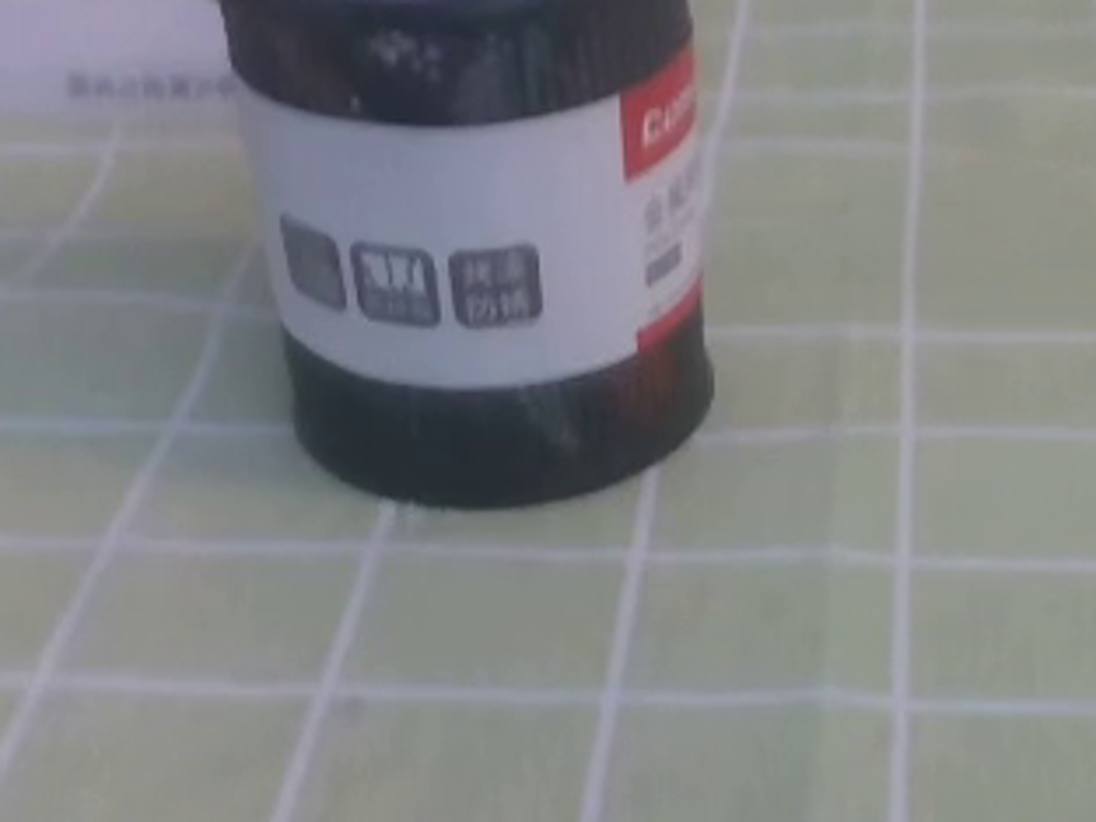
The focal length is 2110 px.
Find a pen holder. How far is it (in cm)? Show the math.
Position in the image: (474, 162)
Edge pixels: (263, 231), (694, 119)
Size in the image = √((694 - 263)² + (231 - 119)²) = 445 px
Real size ≈ 7.8 cm
Depth = focal length · real size / size in the image = 2110 · 7.8 / 445 = 37.0 cm
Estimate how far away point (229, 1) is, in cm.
34.2
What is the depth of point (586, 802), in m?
0.325
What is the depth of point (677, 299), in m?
0.378
